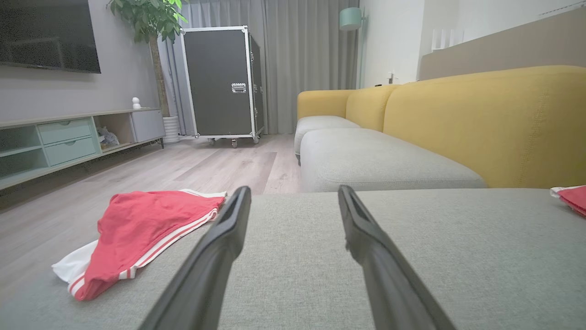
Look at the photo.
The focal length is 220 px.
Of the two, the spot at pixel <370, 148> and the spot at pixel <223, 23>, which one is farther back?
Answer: The spot at pixel <223, 23>.
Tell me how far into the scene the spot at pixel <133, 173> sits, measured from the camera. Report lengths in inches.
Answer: 73.9 in.
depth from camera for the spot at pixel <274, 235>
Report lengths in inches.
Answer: 13.3 in.
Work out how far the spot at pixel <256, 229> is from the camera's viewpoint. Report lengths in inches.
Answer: 13.9 in.
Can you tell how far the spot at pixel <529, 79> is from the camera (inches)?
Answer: 24.7 in.
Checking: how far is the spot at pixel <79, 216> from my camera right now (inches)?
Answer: 46.6 in.
